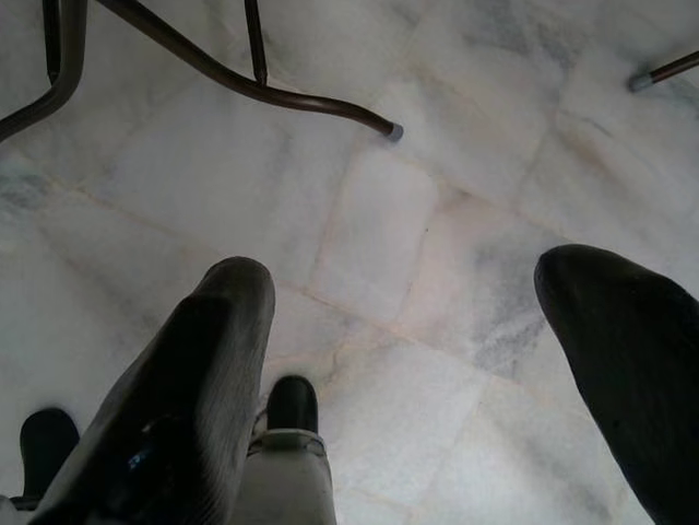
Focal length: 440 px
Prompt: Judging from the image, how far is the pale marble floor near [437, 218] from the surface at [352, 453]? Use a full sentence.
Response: As the crow flies, the pale marble floor near [437, 218] to the surface at [352, 453] is 38 cm.

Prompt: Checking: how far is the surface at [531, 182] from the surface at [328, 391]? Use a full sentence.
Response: The Euclidean distance from the surface at [531, 182] to the surface at [328, 391] measures 47 cm.

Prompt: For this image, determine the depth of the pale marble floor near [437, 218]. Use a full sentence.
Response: Seen from the camera, the pale marble floor near [437, 218] lies at a depth of 70 cm.

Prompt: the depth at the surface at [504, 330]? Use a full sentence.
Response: The surface at [504, 330] lies at roughly 68 cm from the camera.

